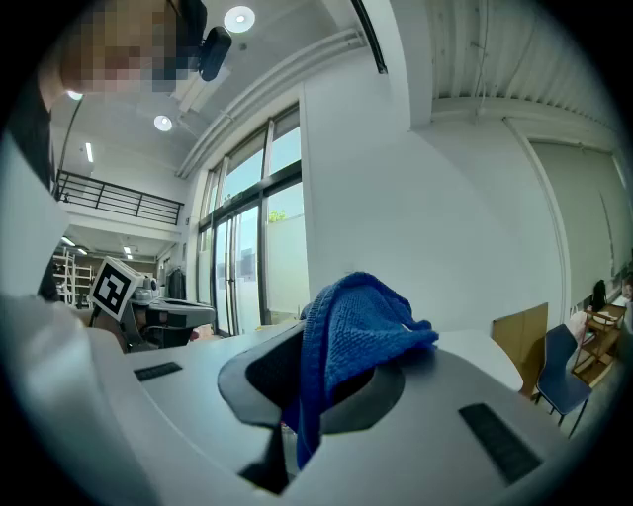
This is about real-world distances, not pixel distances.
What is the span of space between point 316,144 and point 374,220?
1.14 meters

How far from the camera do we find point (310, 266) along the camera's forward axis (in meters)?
1.35

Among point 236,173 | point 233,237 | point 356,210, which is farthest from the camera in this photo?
point 236,173

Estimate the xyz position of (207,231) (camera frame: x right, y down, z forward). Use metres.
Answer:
(-2.750, -0.428, 3.257)

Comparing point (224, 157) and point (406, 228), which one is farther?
point (224, 157)

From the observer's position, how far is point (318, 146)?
1.48m

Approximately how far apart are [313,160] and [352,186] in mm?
600

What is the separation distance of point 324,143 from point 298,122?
5.120 ft

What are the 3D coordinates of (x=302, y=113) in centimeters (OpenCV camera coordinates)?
(-20.6, -197.9, 172.1)

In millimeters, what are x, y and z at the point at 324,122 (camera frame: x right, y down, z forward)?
(104, -1545, 1491)

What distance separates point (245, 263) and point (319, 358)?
254.4 cm

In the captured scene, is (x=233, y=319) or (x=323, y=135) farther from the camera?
(x=233, y=319)

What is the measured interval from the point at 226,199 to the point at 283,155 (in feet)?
4.94

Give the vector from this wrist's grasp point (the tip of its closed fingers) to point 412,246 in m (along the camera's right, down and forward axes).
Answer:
(0.705, -0.069, 0.861)

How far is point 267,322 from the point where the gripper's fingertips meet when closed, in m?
2.21

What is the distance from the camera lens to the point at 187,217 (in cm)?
346.2

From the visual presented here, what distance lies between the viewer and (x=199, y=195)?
358.7 cm

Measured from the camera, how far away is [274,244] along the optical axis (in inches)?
81.72

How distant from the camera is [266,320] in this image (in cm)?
194.3

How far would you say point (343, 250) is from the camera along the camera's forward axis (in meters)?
1.23

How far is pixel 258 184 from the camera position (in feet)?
7.47

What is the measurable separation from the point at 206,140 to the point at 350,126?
4.19 meters

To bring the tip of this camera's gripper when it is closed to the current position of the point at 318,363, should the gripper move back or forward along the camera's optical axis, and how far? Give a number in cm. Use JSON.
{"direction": "back", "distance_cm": 3.5}

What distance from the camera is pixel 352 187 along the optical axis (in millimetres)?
1243

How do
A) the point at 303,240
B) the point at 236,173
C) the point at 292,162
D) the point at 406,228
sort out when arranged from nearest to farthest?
1. the point at 406,228
2. the point at 303,240
3. the point at 292,162
4. the point at 236,173

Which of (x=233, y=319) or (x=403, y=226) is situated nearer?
(x=403, y=226)

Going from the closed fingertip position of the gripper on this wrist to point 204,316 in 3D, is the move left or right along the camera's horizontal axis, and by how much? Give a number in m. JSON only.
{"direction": "left", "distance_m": 0.163}
